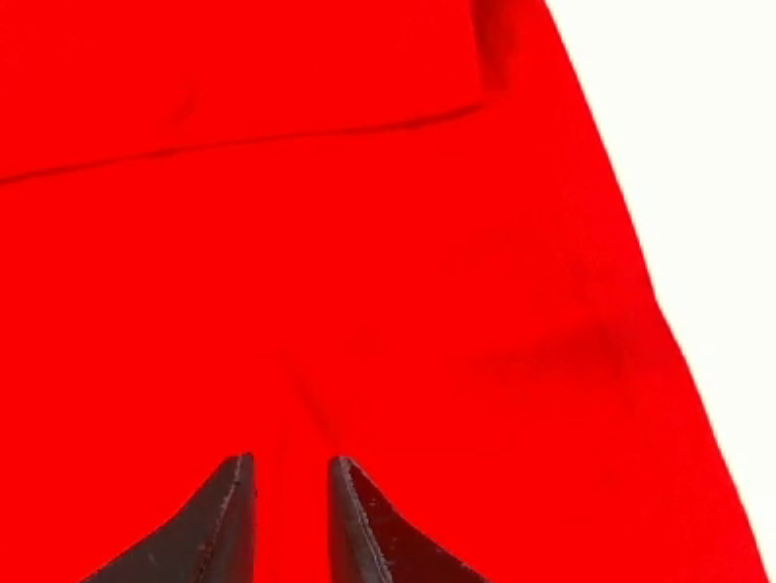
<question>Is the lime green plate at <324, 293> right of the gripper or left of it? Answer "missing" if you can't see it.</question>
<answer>missing</answer>
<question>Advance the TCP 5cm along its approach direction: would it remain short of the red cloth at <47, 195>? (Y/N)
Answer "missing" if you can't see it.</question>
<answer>Y.</answer>
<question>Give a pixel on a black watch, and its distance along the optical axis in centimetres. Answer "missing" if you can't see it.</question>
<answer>missing</answer>
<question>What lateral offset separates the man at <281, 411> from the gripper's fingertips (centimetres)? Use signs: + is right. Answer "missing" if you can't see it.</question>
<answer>missing</answer>
